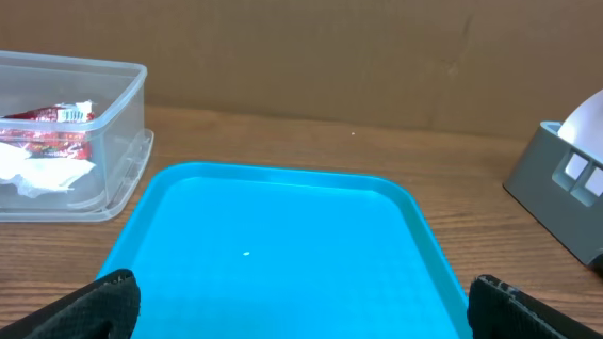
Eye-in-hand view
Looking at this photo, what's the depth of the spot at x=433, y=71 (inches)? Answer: About 23.2 inches
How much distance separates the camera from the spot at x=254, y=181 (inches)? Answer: About 16.7 inches
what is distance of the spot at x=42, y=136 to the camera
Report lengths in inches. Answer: About 11.3 inches
